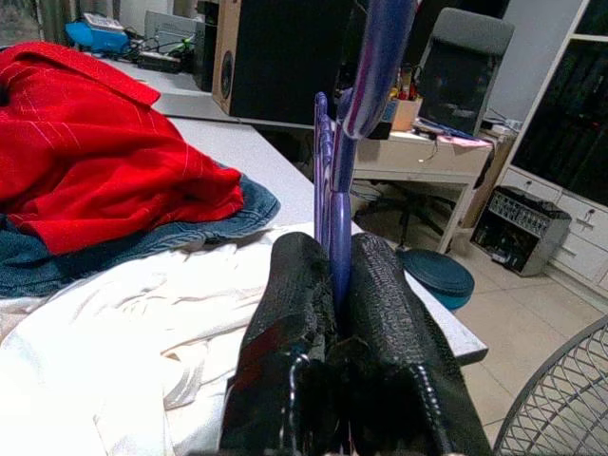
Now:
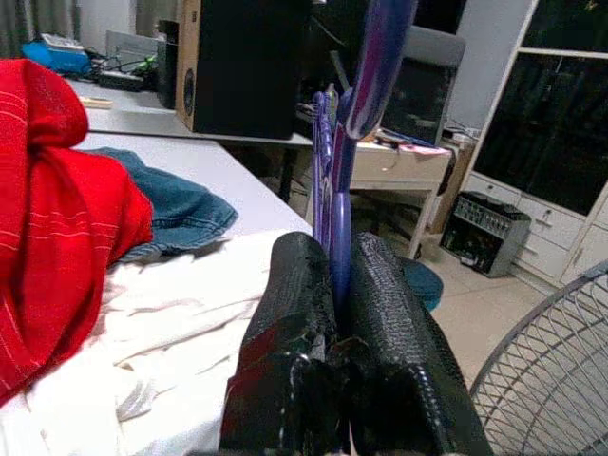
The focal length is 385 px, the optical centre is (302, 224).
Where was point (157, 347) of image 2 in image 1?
[201, 337]
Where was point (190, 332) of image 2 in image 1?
[232, 324]
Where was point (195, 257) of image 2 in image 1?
[237, 247]
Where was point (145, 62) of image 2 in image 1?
[183, 43]
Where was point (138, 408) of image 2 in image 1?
[184, 399]
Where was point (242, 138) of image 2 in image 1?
[278, 123]
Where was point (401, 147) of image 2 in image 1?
[439, 138]
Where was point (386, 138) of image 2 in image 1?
[424, 128]
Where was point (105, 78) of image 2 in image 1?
[144, 59]
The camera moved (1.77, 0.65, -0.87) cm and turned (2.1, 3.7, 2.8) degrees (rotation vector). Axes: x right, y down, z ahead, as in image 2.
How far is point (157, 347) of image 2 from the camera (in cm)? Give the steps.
In image 1: (201, 337)
Lens distortion: small
Without the rotation = (201, 337) rotated by (-2.1, -3.7, -2.8) degrees = (179, 360)
Shift in x = 179 - 157 = 22 px
Pixels from centre = 179 - 302 = -123 px
Depth = (focal length * move right - pixels from centre * move ahead) / shift = (385 * 1.77 - (-123) * (-0.87)) / 22 = (681.45 - 107.01) / 22 = 574.44 / 22 = 26.1 cm
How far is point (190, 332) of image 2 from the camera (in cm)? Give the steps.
In image 1: (232, 324)
Lens distortion: small
Without the rotation = (232, 324) rotated by (-2.1, -3.7, -2.8) degrees = (211, 345)
Shift in x = 211 - 190 = 21 px
Pixels from centre = 211 - 302 = -91 px
Depth = (focal length * move right - pixels from centre * move ahead) / shift = (385 * 1.77 - (-91) * (-0.87)) / 21 = (681.45 - 79.17) / 21 = 602.28 / 21 = 28.7 cm
